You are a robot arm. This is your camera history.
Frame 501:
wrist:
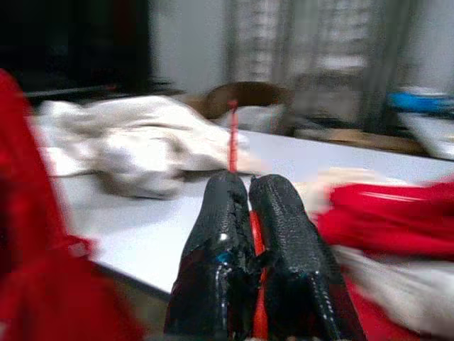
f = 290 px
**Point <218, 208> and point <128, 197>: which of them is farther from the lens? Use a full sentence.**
Of the pair point <218, 208> and point <128, 197>, the one farther out is point <128, 197>.

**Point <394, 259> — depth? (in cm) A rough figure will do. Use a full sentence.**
In camera coordinates, point <394, 259> has a depth of 33 centimeters.

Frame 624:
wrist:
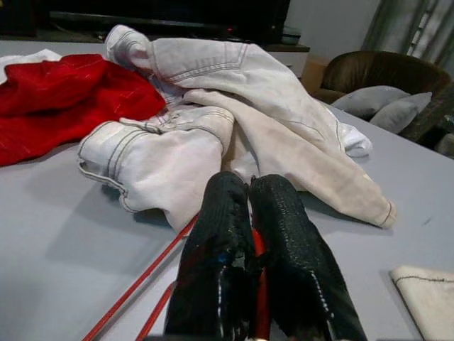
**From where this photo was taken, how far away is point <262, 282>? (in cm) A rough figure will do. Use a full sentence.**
In this image, the depth of point <262, 282> is roughly 7 centimeters.

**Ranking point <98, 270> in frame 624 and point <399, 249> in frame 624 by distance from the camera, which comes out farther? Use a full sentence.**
When point <98, 270> in frame 624 and point <399, 249> in frame 624 are compared by camera distance, the farther is point <399, 249> in frame 624.

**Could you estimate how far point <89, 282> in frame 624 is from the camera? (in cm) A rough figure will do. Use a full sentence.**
Along the camera's viewing axis, point <89, 282> in frame 624 is 24 centimeters out.

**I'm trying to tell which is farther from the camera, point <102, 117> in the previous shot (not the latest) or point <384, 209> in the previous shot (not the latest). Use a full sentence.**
Measured from the camera, the farther of point <102, 117> in the previous shot (not the latest) and point <384, 209> in the previous shot (not the latest) is point <102, 117> in the previous shot (not the latest).

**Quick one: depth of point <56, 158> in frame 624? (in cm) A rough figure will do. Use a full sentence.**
By my estimate, point <56, 158> in frame 624 is 37 centimeters from the camera.

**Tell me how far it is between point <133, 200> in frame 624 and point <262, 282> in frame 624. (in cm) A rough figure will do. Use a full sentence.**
Point <262, 282> in frame 624 lies at a distance from point <133, 200> in frame 624 of about 21 centimeters.

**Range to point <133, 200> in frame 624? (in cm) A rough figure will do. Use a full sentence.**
Point <133, 200> in frame 624 is at a depth of 26 centimeters.

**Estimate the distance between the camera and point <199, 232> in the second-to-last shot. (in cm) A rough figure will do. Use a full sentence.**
The image puts point <199, 232> in the second-to-last shot at a depth of 7 centimeters.

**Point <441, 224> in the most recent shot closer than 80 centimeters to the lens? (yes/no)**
yes

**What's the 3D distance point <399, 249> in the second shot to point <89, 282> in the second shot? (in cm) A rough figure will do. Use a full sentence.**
A string stretched from point <399, 249> in the second shot to point <89, 282> in the second shot would measure 32 centimeters.

